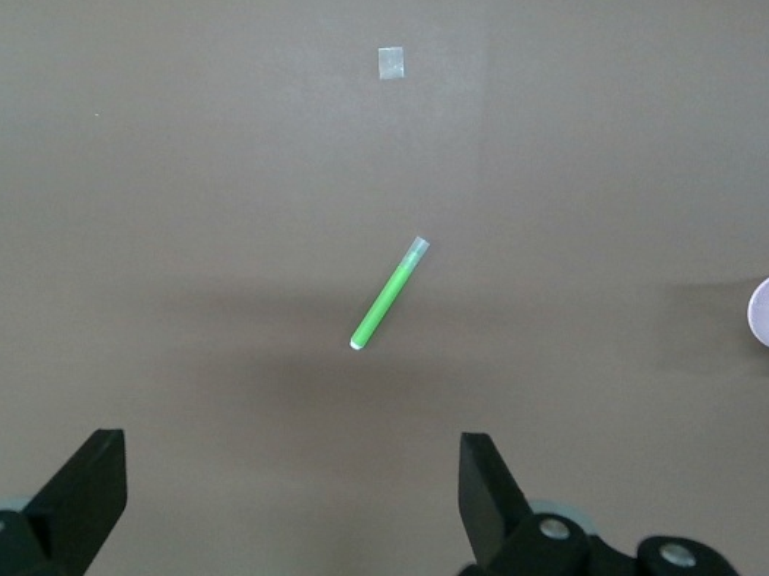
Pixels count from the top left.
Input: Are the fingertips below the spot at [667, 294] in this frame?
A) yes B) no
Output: A
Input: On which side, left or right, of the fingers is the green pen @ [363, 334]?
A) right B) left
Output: A
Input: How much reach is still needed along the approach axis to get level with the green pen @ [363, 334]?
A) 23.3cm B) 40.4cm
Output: B
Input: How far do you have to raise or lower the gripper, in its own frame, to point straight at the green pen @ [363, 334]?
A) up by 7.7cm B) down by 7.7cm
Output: B
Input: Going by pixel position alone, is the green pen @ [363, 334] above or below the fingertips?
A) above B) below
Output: A
